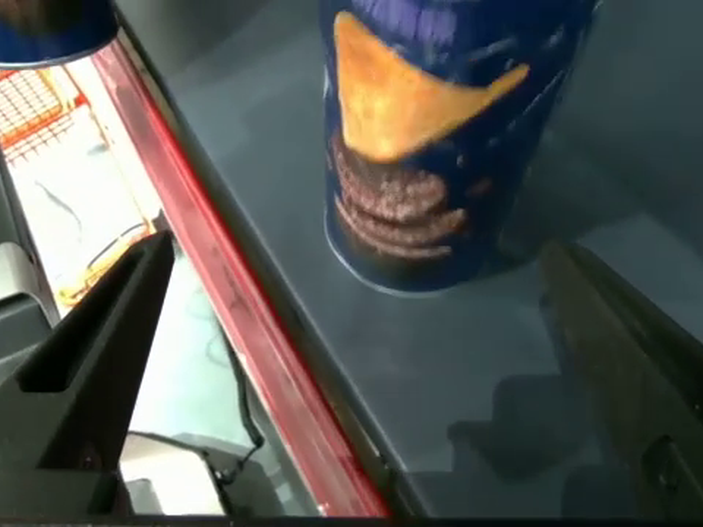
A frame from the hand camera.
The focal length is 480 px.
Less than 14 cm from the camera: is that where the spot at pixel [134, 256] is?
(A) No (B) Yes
(B)
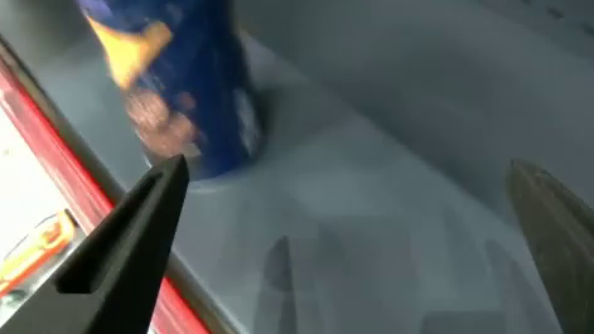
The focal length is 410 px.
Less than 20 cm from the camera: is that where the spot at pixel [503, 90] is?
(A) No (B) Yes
(A)
